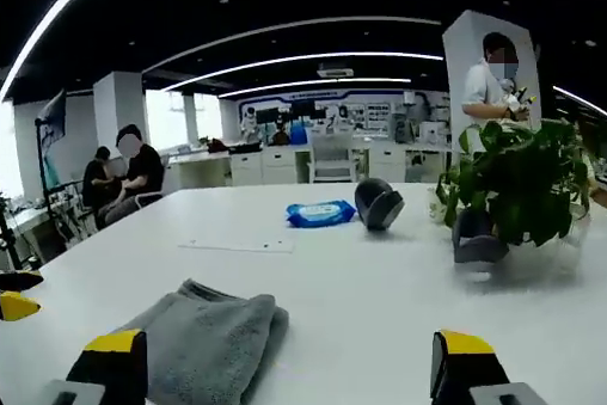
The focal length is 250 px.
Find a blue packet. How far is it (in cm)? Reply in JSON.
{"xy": [329, 213], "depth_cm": 65.4}
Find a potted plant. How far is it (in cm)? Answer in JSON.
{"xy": [498, 212], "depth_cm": 33.1}
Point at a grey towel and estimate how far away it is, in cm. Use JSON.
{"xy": [214, 341], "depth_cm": 24.4}
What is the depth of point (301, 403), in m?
0.210
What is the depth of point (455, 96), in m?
2.579
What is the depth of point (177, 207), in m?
0.964
